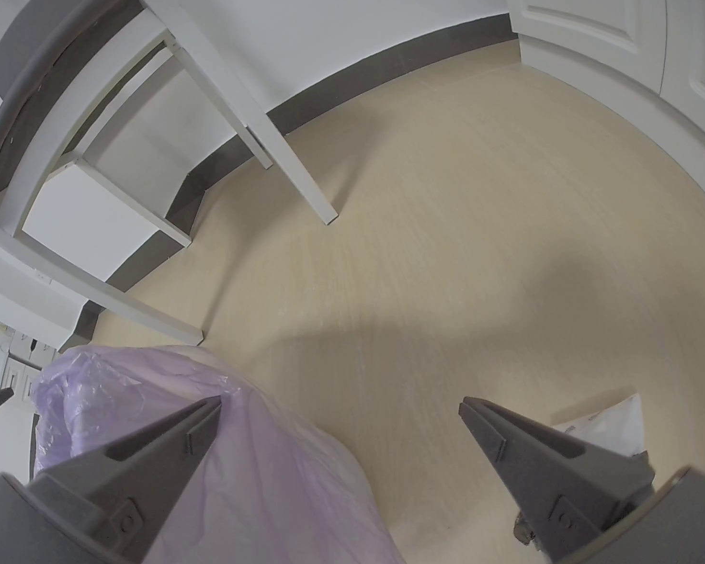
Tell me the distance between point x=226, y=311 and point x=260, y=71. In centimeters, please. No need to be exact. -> 66 cm
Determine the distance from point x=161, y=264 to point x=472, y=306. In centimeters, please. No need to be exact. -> 87 cm
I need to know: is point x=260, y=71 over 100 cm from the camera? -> no
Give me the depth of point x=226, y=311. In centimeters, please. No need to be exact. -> 42 cm
